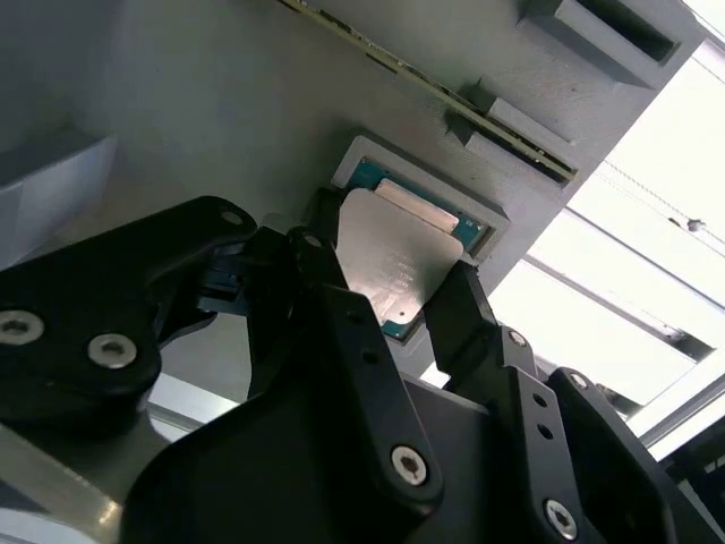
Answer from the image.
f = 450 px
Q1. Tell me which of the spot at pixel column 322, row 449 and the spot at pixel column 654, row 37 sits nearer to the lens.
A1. The spot at pixel column 322, row 449

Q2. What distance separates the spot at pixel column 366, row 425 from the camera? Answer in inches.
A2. 2.5 inches

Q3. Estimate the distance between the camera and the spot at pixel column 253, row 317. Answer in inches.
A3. 4.2 inches

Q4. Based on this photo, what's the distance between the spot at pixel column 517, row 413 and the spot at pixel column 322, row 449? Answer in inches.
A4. 1.6 inches

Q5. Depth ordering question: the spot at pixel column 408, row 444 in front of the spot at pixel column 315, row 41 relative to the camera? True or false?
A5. True

